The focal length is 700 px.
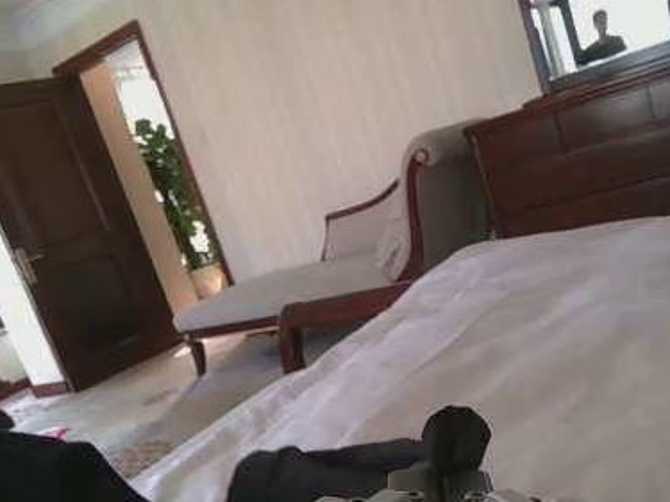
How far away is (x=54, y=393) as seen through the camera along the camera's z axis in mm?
4840

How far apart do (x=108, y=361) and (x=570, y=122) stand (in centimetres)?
352.5

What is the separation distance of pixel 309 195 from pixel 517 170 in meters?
1.533

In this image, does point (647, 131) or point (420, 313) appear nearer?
point (420, 313)

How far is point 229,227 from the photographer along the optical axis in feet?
14.936

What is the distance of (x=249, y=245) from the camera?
4.497 metres

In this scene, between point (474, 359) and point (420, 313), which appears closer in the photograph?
point (474, 359)

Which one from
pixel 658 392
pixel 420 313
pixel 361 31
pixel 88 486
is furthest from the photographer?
pixel 361 31

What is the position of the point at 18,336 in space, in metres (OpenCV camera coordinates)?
(-2.099, 0.585, 4.822)

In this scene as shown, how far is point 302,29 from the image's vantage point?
12.635 ft

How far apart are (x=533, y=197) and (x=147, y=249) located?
3254 millimetres

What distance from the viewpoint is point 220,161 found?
14.552 feet

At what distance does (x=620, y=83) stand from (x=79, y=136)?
3731 millimetres

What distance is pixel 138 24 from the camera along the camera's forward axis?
4.491 meters

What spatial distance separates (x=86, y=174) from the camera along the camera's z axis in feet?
16.492

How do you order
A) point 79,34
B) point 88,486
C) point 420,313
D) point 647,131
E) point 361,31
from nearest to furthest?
point 88,486, point 420,313, point 647,131, point 361,31, point 79,34

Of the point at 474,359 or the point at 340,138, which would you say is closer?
the point at 474,359

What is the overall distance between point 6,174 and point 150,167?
40.87 inches

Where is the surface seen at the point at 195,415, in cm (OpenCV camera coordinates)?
(-64.5, 77.1, 326.9)

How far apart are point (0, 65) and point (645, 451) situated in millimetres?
5146

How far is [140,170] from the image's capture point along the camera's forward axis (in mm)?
5333

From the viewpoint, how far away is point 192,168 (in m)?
4.591

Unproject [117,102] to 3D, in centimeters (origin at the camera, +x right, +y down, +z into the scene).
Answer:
(-154.5, -104.6, 528.9)
